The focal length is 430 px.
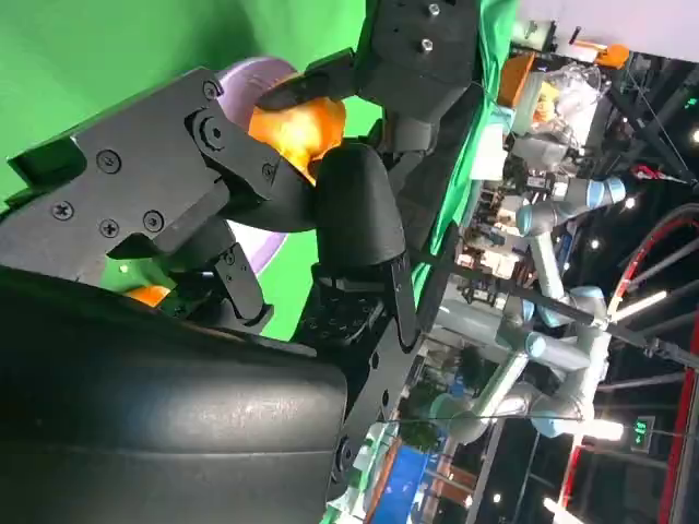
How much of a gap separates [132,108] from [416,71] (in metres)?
0.15

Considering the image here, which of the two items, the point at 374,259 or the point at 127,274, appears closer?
the point at 374,259

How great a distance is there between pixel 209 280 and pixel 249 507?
0.08m

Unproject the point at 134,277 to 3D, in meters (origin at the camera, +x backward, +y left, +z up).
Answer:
(-0.284, 0.143, -0.008)

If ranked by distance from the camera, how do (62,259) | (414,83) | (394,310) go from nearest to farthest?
(62,259), (394,310), (414,83)

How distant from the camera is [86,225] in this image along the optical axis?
0.222ft

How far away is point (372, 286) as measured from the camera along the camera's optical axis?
0.356 ft

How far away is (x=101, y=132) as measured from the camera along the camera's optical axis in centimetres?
6.9

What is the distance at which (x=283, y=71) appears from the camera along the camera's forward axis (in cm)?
28.9

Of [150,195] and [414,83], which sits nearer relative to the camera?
[150,195]

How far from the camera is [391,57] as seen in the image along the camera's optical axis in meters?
0.19

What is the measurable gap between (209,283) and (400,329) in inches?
2.34

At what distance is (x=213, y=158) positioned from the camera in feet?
0.30

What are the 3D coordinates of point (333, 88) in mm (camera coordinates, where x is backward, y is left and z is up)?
(-225, 8, 93)

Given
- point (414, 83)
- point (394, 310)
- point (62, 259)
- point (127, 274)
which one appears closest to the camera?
point (62, 259)

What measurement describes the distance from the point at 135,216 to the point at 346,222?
51 mm

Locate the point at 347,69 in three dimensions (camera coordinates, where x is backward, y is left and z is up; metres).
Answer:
(-0.219, 0.001, 0.101)

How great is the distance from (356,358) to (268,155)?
55 millimetres

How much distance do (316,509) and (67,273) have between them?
53 millimetres

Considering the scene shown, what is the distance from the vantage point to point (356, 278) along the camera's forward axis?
0.11 meters

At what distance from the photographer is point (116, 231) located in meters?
0.07

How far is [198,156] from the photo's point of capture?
87 mm
